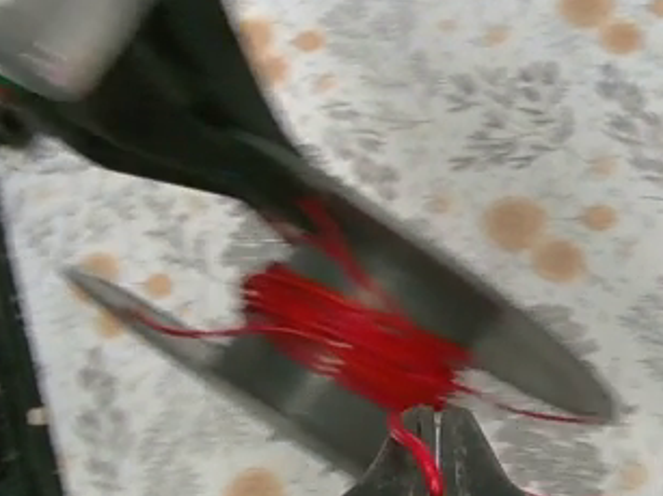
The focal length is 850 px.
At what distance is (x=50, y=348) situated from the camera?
2.033 feet

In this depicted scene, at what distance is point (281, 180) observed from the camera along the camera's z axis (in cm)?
27.2

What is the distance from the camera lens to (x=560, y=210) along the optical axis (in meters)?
0.54

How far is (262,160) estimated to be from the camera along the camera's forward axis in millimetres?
265

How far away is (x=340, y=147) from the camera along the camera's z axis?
619 millimetres

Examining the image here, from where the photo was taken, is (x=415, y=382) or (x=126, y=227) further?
(x=126, y=227)

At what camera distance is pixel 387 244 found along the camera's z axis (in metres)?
0.27

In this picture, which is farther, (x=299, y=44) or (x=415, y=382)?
(x=299, y=44)

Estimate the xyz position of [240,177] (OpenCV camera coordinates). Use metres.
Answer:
(-0.026, -0.021, 0.264)

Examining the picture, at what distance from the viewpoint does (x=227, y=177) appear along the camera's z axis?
0.858 feet

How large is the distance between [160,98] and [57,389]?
422 mm

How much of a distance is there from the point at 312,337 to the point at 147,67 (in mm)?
109

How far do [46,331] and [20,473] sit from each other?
10.1 cm

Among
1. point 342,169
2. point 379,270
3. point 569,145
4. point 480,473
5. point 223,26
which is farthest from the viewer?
point 342,169

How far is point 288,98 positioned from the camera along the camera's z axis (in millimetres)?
656

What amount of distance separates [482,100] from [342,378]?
36.0cm

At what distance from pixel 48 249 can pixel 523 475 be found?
0.39m

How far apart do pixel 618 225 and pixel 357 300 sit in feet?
0.95

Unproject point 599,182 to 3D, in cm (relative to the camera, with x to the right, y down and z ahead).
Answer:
(17.3, -4.3, 53.8)

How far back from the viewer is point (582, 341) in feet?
1.62

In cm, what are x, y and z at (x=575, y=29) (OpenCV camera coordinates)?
(17.4, -15.6, 60.0)

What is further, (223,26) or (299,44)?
(299,44)

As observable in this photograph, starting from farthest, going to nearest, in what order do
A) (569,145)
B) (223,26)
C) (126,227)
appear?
(126,227) > (569,145) > (223,26)
